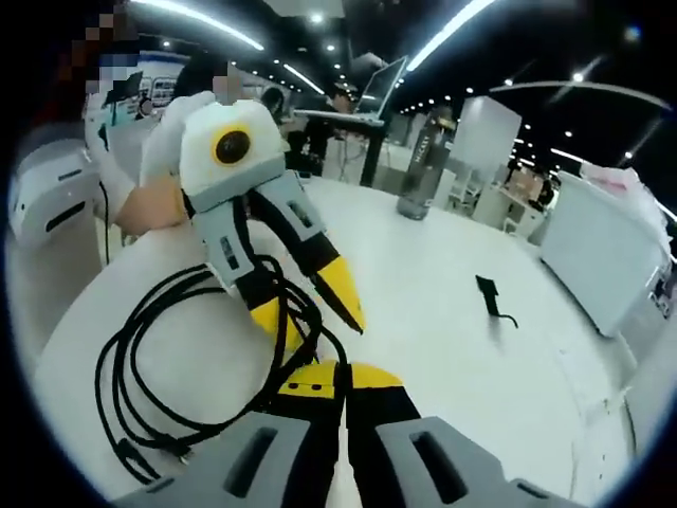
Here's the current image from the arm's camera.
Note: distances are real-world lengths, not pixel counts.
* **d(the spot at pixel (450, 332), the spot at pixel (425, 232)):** 0.246 metres
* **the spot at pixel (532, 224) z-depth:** 1.962 metres
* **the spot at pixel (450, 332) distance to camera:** 0.201 metres
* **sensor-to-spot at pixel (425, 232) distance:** 0.410 metres
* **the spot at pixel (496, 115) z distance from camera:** 3.306 metres
